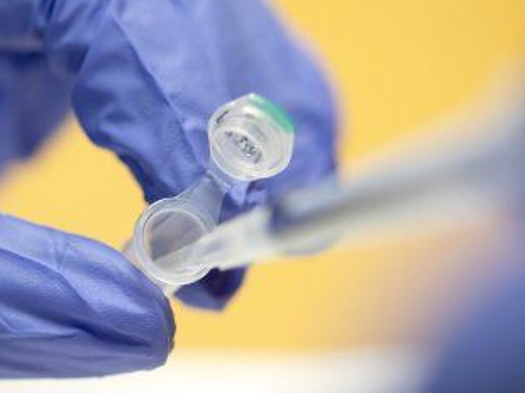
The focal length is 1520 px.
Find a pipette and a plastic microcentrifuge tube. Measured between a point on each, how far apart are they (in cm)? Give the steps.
Pipette: pixel (359, 199), depth: about 20.3 cm
Plastic microcentrifuge tube: pixel (200, 205), depth: about 24.5 cm
Gap across the image: about 2.0 cm
Depth gap = 24.5 - 20.3 = 4.2 cm
Total distance = sqrt(gap across the image^2 + depth gap^2) = sqrt(2.0^2 + 4.2^2) = 4.7 cm
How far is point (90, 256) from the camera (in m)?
0.25
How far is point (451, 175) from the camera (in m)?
0.19
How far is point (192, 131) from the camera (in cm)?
25.7
